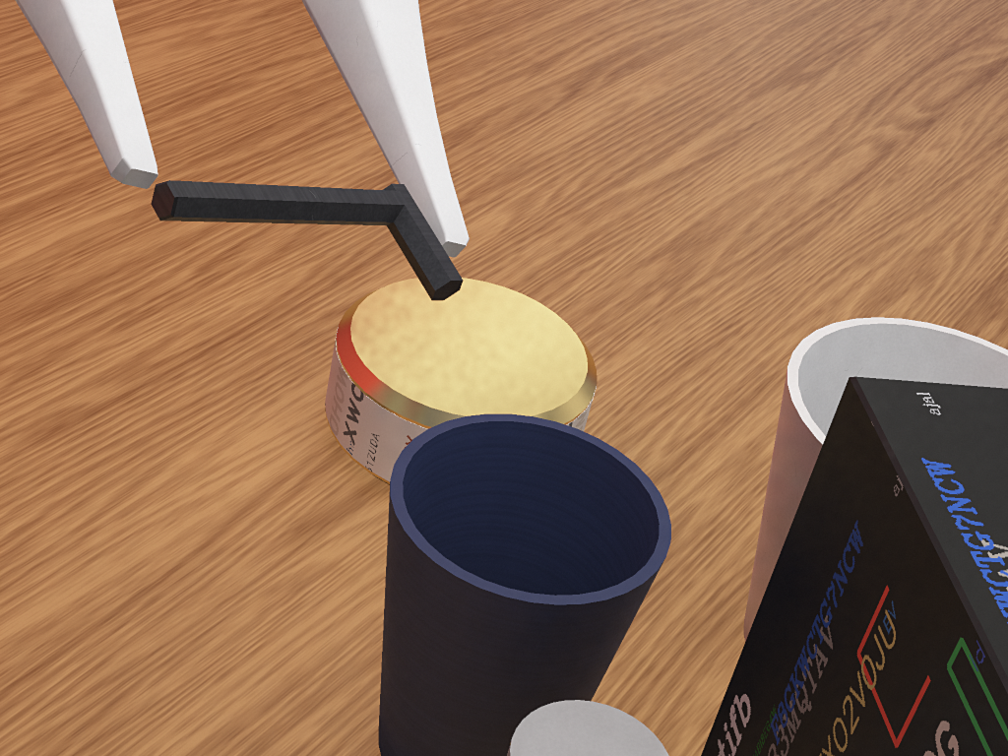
[request] How far away from the viewer does the cup at x=519, y=536 sit?
[reply] ~0.435 m
[request] What is the depth value of the can at x=449, y=366?
[reply] ~0.520 m
[request] Please report the distance between the lens and the hex key at x=317, y=211.
[reply] ~0.256 m
[request] Point x=381, y=305 vs point x=415, y=496: how much deeper into the scene is the first?
[reply] ~0.130 m
[request] Tell me the distance from the viewpoint to point x=132, y=405.
[reply] ~0.530 m
